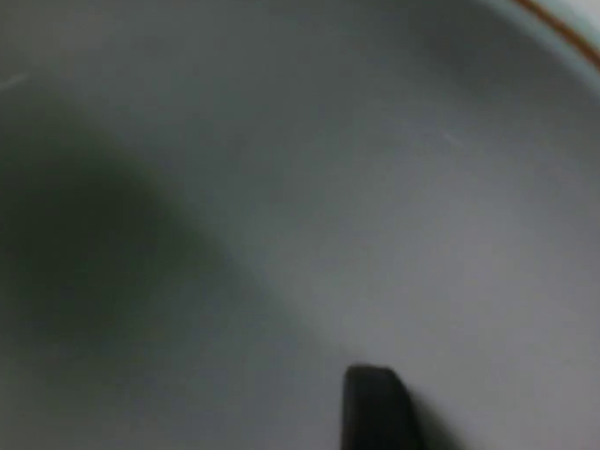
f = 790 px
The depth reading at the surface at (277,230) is 13.0 centimetres.
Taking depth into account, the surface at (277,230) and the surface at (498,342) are 4.1 centimetres apart.
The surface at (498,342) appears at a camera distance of 13.3 centimetres.
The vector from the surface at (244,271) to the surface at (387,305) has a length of 2.4 centimetres.
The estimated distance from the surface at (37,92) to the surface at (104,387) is 5.0 centimetres.
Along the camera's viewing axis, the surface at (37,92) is 12.5 centimetres out.
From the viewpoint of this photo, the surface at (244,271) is 13.0 centimetres away.
